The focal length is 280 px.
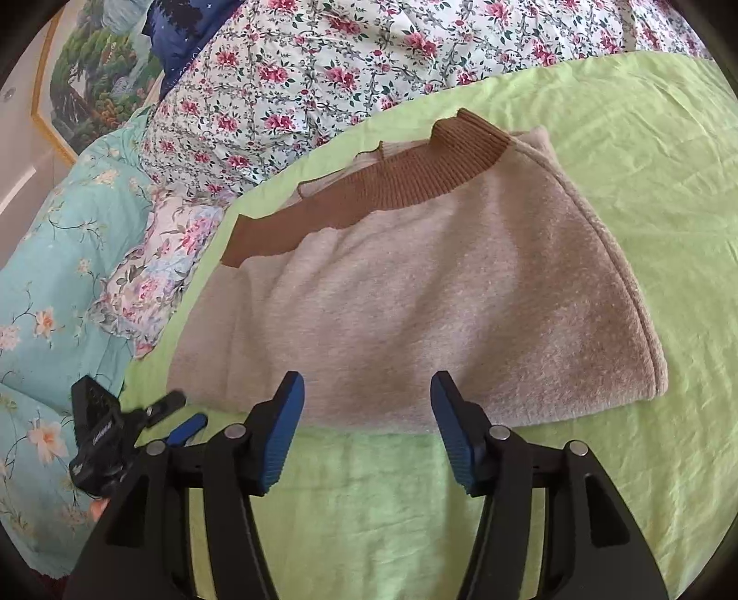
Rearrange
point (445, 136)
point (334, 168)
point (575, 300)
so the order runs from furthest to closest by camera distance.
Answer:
point (334, 168), point (445, 136), point (575, 300)

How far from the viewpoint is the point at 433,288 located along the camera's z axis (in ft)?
0.613

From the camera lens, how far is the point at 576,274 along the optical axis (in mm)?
126

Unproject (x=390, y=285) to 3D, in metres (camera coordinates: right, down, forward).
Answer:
(0.018, -0.014, 0.208)

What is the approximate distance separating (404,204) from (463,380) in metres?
0.175

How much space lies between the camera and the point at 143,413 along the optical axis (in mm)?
177

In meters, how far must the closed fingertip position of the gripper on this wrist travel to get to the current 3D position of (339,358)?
0.071

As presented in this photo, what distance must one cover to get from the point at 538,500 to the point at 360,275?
19.8 cm

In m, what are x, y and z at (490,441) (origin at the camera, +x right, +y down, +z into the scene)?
(0.037, 0.042, 0.073)

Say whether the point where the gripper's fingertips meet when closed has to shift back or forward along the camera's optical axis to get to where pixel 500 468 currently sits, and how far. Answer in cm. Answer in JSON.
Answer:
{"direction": "back", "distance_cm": 6.6}

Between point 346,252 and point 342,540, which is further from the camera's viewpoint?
point 346,252

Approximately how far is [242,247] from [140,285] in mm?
379

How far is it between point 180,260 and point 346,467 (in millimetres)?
625

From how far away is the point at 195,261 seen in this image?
1.947 ft

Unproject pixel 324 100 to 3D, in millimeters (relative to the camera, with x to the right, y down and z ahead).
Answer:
(-76, -367, 414)

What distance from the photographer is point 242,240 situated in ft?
1.347

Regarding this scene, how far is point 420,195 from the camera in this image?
0.250 metres

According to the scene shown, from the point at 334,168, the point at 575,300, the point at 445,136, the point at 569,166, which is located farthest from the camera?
the point at 334,168

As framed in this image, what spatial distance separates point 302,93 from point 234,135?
173 mm

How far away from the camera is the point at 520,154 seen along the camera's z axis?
0.198 meters

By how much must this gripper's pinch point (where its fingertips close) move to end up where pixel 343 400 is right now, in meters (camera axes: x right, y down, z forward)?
(-0.016, 0.027, 0.051)

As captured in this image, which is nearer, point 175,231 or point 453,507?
point 453,507

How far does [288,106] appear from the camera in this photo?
0.423 metres

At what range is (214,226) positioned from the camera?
0.621 metres

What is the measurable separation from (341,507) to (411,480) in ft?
0.172

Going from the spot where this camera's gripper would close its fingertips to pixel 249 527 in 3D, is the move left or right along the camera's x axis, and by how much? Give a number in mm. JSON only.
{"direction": "left", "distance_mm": 27}

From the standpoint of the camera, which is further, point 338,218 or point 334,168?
point 334,168
